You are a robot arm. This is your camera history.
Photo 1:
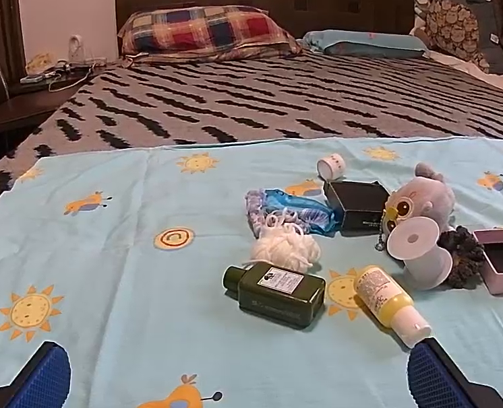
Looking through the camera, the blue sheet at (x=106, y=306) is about 34 cm away.
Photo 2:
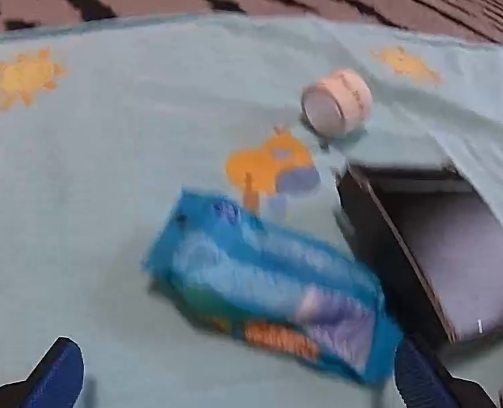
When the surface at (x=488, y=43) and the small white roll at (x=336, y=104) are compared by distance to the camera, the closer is the small white roll at (x=336, y=104).
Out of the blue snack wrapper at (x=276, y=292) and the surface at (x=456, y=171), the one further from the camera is the surface at (x=456, y=171).
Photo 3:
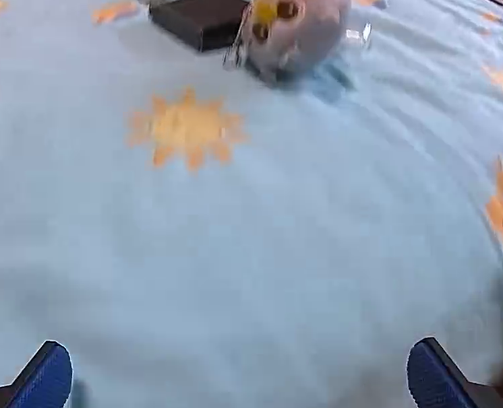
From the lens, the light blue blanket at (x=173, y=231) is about 16 cm away.
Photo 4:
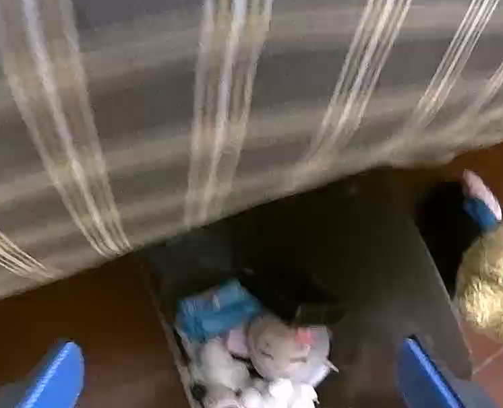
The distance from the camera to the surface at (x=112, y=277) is 44 cm.
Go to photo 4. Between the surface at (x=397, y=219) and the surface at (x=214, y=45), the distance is 40 cm.
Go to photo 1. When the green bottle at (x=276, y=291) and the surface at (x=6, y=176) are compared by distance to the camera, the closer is the green bottle at (x=276, y=291).
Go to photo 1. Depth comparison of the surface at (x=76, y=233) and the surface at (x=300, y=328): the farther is the surface at (x=76, y=233).
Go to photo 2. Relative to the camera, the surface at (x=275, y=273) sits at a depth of 14 cm.
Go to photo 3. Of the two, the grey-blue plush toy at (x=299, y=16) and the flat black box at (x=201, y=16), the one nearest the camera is the grey-blue plush toy.
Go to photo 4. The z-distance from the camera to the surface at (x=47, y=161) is 11 cm.
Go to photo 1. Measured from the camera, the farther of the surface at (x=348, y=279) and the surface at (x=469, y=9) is the surface at (x=469, y=9).
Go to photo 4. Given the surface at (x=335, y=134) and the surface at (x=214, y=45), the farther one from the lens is the surface at (x=335, y=134).
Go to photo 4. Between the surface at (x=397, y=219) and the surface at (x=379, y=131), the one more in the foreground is the surface at (x=379, y=131).
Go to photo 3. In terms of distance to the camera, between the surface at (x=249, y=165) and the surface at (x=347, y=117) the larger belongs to the surface at (x=347, y=117).
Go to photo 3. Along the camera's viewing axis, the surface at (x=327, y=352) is 14 cm out.
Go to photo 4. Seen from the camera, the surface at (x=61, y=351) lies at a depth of 10 cm.
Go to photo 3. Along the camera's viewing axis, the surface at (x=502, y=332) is 17 cm out.
